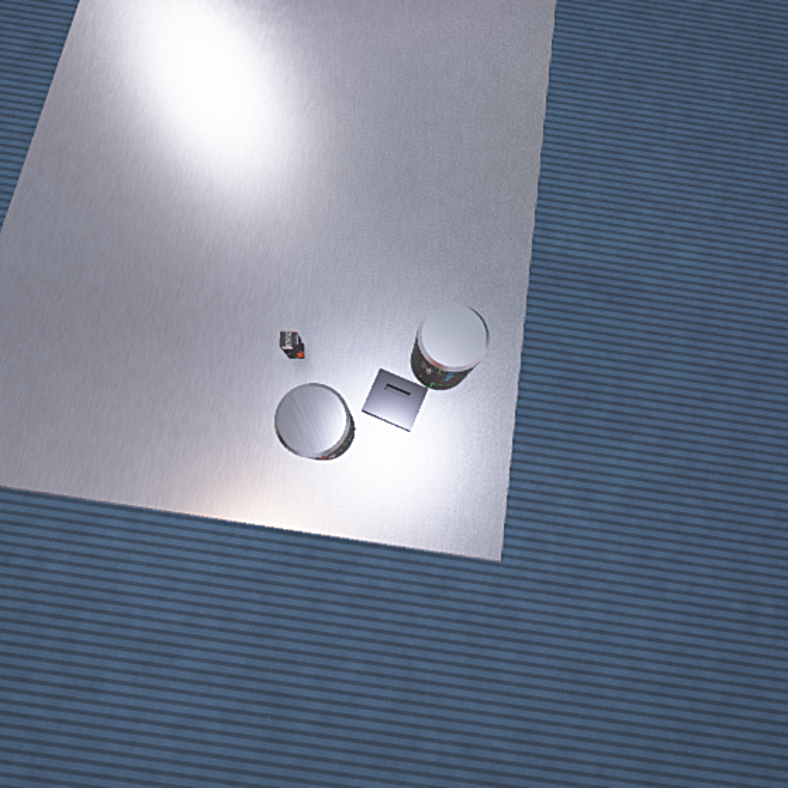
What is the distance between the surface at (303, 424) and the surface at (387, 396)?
12.9 cm
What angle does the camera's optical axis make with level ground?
80 degrees
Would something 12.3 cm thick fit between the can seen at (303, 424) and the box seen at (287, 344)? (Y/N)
N
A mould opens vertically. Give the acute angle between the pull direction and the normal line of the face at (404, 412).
0 degrees
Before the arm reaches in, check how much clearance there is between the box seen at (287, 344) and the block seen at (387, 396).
9.3 cm
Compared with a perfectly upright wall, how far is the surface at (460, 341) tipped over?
90 degrees
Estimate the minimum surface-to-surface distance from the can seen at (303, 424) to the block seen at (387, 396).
1.2 cm
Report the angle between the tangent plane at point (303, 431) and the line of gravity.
90 degrees
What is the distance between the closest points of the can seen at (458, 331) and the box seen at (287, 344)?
13.2 cm
